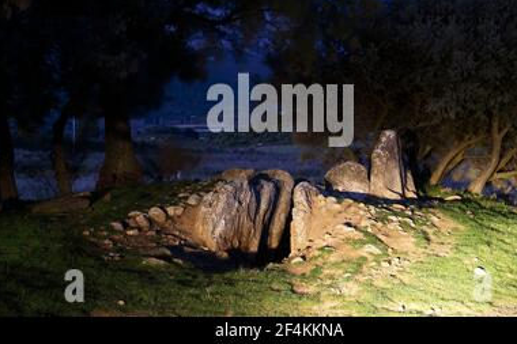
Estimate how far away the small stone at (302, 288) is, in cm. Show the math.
Opposite edges: (291, 288), (313, 289)
Physical span ≈ 30.0 cm
Span in the image = √((313 - 291)² + (289 - 288)²) = 22 px
Focal length ≈ 590 px
Depth = focal length × physical span / span in the image = 590 × 30.0 / 22 = 804.5 cm
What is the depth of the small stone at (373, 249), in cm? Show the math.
Opposite edges: (362, 247), (382, 253)
Physical span ≈ 30.6 cm
Span in the image = √((382 - 362)² + (253 - 247)²) = 21 px
Depth = focal length × physical span / span in the image = 590 × 30.6 / 21 = 859.7 cm
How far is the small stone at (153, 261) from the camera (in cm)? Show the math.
Opposite edges: (142, 260), (167, 263)
Physical span ≈ 36.0 cm
Span in the image = √((167 - 142)² + (263 - 260)²) = 25 px
Depth = focal length × physical span / span in the image = 590 × 36.0 / 25 = 849.6 cm
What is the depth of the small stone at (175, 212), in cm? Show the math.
Opposite edges: (165, 212), (184, 209)
Physical span ≈ 34.5 cm
Span in the image = √((184 - 165)² + (212 - 209)²) = 19 px
Depth = focal length × physical span / span in the image = 590 × 34.5 / 19 = 1071.3 cm
